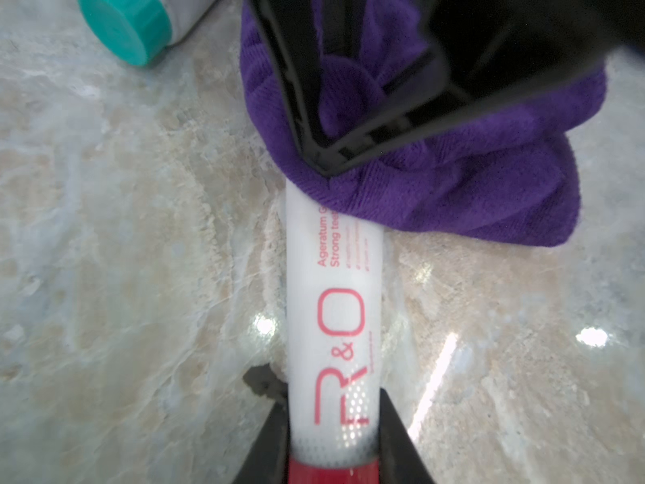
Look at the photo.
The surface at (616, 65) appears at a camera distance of 15.8 cm.
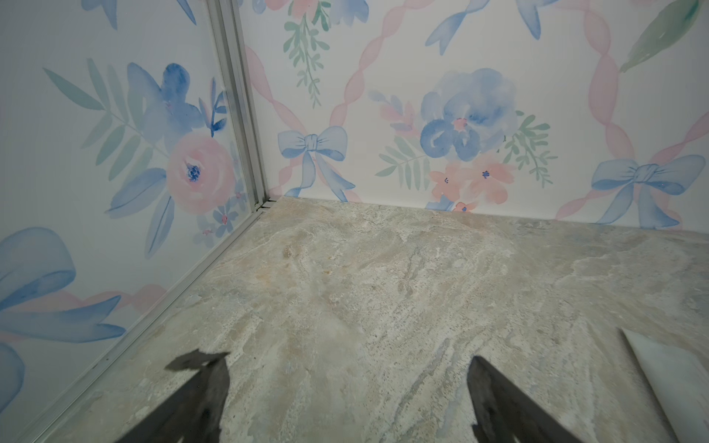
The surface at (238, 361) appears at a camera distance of 21.9 cm.
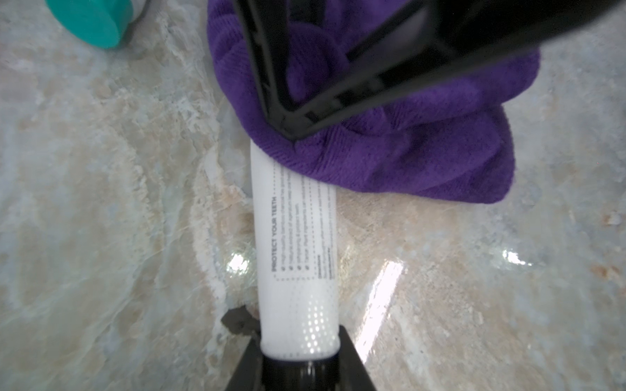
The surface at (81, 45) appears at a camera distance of 11.7 cm.
